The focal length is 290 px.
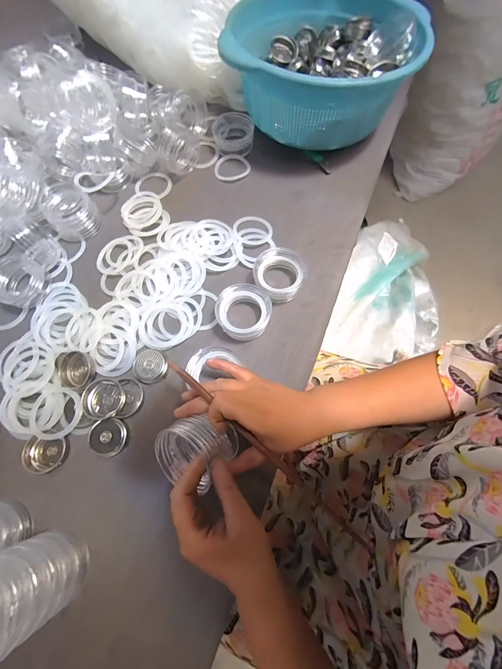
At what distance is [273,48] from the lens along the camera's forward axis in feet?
1.613

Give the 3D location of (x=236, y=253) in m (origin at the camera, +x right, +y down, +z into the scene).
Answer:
(-0.020, -0.115, 0.411)

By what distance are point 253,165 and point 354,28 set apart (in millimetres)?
262

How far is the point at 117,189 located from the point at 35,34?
519 millimetres

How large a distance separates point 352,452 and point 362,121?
1.568 ft

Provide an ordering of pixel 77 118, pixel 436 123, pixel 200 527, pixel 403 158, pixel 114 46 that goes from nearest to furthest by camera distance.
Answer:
pixel 200 527
pixel 77 118
pixel 114 46
pixel 436 123
pixel 403 158

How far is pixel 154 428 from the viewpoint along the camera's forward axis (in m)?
0.338

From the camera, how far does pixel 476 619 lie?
171mm

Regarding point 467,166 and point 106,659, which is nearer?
point 106,659

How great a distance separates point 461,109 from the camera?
3.426 ft

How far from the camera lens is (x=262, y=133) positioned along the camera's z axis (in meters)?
0.479

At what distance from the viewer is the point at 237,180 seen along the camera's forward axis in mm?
470

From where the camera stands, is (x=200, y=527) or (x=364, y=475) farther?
(x=364, y=475)

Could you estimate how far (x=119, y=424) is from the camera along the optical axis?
1.091 feet

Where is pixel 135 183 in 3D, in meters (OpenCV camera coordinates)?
(-0.192, -0.251, 0.476)

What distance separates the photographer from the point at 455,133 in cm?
112.2

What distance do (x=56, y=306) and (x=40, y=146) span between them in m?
0.246

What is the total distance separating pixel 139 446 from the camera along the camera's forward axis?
0.330 meters

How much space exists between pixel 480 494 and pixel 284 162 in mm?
494

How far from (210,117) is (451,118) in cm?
108.8

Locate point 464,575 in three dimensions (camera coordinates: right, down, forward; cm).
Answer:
(14.2, 16.0, 19.1)

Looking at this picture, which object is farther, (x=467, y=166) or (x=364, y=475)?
(x=467, y=166)

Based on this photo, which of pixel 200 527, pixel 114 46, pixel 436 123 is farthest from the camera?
pixel 436 123
